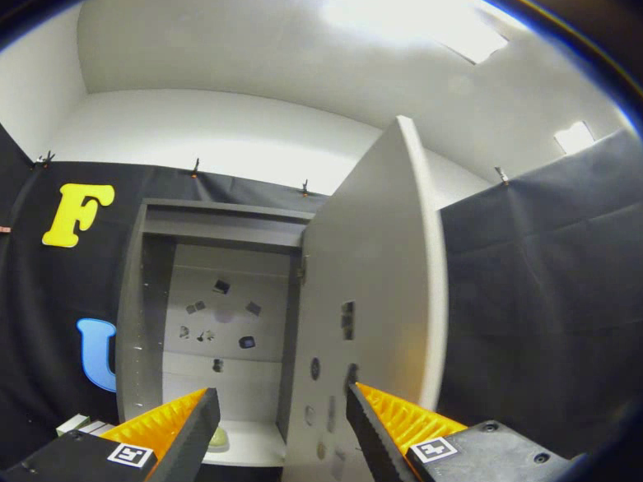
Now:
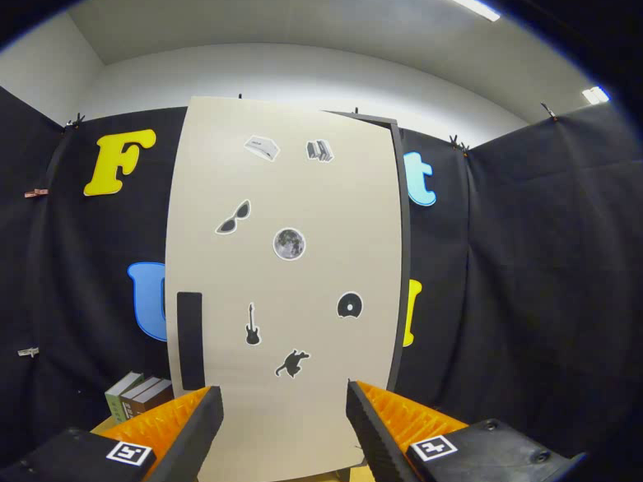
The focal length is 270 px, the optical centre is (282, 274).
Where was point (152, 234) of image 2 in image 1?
[102, 292]
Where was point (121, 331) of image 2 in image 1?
[69, 376]
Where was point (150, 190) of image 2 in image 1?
[101, 250]
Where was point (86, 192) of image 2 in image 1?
[44, 240]
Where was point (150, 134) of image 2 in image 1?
[109, 190]
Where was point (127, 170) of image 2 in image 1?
[83, 226]
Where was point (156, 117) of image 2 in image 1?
[116, 171]
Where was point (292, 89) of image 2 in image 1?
[246, 154]
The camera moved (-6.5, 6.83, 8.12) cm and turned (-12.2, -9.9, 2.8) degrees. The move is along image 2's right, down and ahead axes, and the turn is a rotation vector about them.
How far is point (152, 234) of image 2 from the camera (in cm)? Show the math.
Match in image 1: (102, 292)
Lens distortion: too large to triangulate
Depth by eye ≈ 82.4 cm
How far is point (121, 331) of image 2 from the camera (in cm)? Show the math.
Match in image 1: (69, 376)
Lens distortion: too large to triangulate
Depth by eye ≈ 80.8 cm
